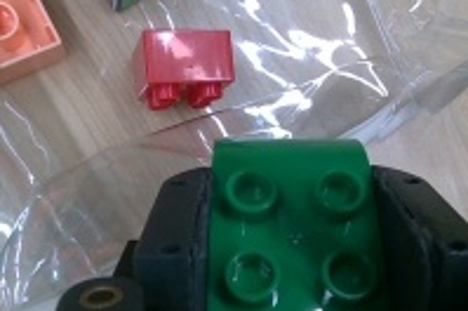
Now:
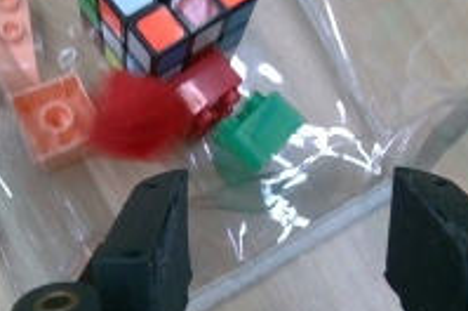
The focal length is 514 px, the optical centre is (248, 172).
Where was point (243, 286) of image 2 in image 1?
hidden
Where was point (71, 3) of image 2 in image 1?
out of view
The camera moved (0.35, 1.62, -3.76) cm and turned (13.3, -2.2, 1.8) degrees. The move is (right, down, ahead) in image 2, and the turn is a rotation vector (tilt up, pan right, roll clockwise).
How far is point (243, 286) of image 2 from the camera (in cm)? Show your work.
In image 1: hidden, so can't triangulate
Depth by eye ≈ 24.0 cm
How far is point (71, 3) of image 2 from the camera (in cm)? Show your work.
In image 1: out of view, so can't triangulate
Depth by eye ≈ 25.7 cm
